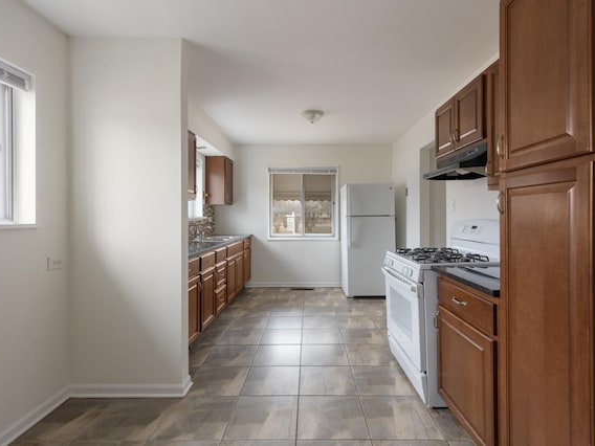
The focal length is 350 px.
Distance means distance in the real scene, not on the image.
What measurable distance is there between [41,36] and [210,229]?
3548 mm

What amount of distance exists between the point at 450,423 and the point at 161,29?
291cm

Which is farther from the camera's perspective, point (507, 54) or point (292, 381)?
point (292, 381)

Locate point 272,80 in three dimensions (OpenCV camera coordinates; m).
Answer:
(-0.21, -1.21, 2.97)

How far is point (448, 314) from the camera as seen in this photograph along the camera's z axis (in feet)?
6.35

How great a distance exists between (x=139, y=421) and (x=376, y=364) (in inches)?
66.8

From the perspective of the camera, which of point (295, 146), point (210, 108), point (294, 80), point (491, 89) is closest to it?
point (491, 89)

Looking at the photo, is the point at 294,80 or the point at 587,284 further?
the point at 294,80

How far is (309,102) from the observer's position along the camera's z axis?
11.6 ft

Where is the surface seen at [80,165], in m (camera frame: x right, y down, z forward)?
(-1.41, -0.37, 2.31)

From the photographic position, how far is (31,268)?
202 cm

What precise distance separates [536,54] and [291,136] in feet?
13.6

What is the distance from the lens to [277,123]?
14.3 ft

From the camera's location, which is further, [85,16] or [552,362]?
[85,16]

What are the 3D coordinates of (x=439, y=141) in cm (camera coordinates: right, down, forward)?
(110, -63, 268)

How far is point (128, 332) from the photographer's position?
91.9 inches

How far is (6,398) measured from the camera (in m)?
1.86

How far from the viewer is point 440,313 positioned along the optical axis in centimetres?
205

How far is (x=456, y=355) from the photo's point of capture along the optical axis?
1846mm

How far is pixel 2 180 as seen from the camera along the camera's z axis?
6.43 feet

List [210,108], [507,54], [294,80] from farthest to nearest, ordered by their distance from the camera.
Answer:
[210,108] → [294,80] → [507,54]

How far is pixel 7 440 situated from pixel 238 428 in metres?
1.19

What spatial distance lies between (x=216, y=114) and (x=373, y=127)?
78.4 inches
